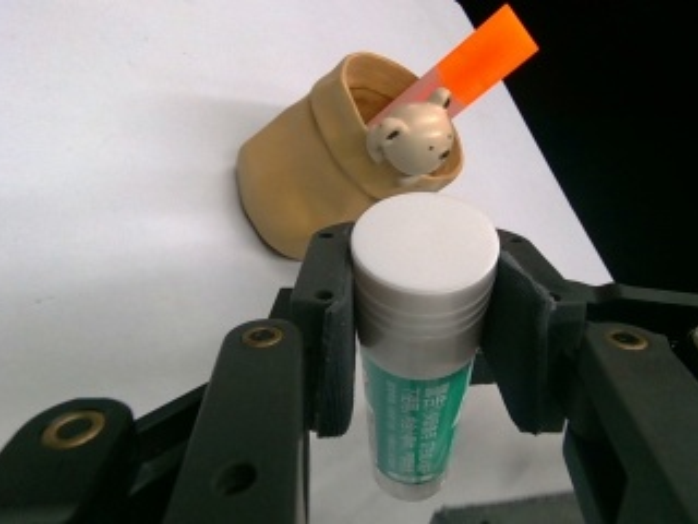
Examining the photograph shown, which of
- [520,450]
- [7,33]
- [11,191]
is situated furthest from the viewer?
[520,450]

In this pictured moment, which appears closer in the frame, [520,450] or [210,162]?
[210,162]

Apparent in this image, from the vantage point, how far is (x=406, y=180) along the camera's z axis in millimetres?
185

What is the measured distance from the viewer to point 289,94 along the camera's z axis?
28.9cm

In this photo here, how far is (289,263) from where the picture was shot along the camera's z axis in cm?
23.1

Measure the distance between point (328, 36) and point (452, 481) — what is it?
0.306 metres

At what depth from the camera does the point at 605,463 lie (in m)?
0.065

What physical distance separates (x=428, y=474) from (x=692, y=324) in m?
0.109

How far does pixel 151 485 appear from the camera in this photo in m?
0.063

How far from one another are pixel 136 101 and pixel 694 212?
84.2 cm

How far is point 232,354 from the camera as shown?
0.069 m

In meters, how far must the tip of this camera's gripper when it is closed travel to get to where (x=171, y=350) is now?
0.111

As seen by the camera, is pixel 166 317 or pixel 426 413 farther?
pixel 166 317

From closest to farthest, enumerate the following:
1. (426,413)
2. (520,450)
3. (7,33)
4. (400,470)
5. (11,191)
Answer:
(426,413) < (400,470) < (11,191) < (7,33) < (520,450)

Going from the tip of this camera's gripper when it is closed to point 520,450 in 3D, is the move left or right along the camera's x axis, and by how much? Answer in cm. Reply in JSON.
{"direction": "right", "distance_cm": 8.6}

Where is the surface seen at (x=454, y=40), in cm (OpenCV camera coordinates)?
(11.9, -24.8, 52.2)

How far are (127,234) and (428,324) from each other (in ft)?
0.467

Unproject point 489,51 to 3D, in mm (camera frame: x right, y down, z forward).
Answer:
(62, -92, 202)

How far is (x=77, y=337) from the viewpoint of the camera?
161mm

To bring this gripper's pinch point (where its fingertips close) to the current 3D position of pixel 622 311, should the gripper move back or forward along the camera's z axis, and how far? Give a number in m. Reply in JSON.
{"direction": "forward", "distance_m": 0.051}

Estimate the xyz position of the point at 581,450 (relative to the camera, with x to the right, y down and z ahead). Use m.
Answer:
(0.035, 0.028, 0.068)

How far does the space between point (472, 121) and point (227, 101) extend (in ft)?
0.913

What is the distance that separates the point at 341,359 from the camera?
8.1cm

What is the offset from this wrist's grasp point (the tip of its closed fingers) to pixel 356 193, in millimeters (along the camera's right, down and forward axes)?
(-15, -30, 82)

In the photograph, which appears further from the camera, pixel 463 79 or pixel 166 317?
pixel 463 79

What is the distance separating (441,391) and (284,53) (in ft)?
0.876

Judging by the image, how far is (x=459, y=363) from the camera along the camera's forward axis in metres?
0.096
